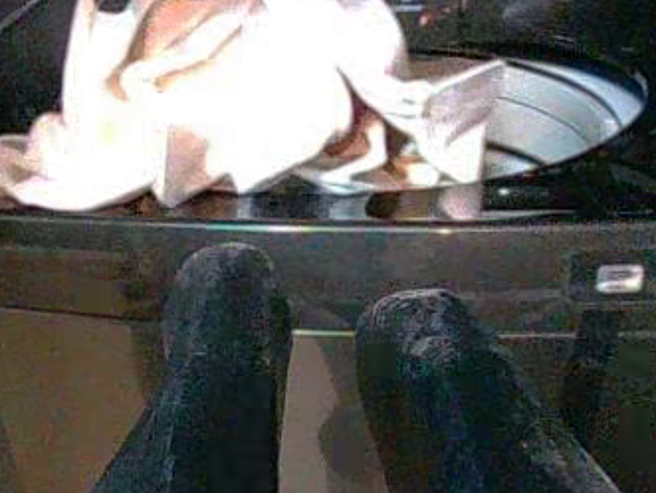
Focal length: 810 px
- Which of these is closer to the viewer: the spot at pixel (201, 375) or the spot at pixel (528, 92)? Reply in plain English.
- The nearer one is the spot at pixel (201, 375).
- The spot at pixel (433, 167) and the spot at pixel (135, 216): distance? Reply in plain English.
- Roughly 0.149 m.
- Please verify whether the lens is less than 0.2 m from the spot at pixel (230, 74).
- No
